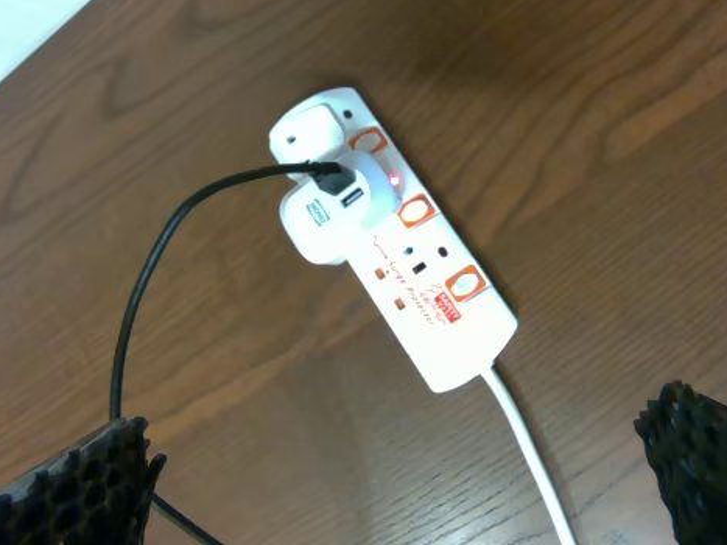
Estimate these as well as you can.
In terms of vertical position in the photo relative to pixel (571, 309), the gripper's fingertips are further down.
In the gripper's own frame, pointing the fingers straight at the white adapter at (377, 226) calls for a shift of 0.1 in to the left and 1.5 in down.
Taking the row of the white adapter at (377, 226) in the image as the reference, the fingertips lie below it.
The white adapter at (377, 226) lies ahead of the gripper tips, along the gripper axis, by 8.7 in.
